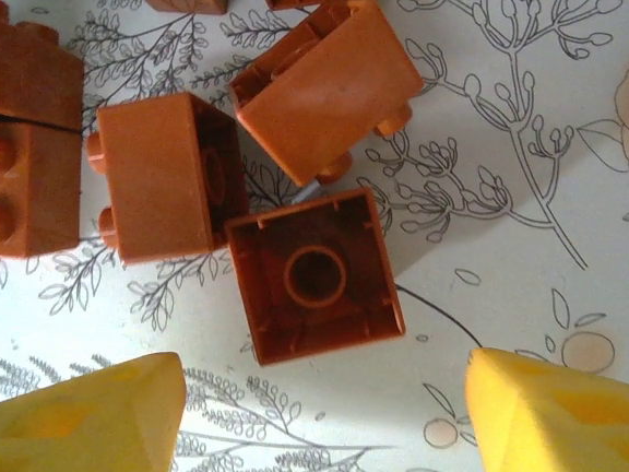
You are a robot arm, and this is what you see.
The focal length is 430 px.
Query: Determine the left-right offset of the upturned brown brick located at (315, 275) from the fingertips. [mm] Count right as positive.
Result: -2
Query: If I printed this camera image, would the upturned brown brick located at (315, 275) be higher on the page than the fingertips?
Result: yes
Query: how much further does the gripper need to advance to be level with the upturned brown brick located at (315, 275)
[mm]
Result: 13
